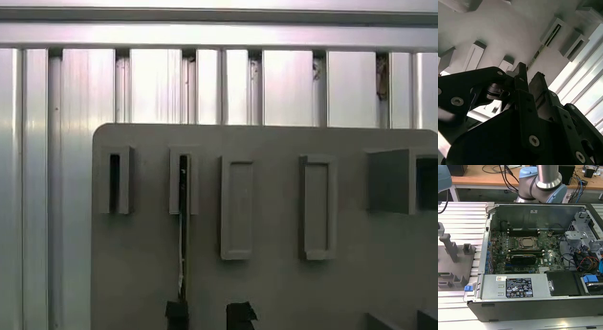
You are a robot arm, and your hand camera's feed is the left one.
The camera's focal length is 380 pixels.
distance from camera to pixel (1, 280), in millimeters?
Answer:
~210 millimeters
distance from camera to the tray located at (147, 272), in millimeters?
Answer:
~212 millimeters
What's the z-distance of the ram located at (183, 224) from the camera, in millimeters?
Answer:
~212 millimeters
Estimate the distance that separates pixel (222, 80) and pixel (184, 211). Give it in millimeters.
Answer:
~84 millimeters
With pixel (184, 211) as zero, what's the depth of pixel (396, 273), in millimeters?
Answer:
~32 millimeters
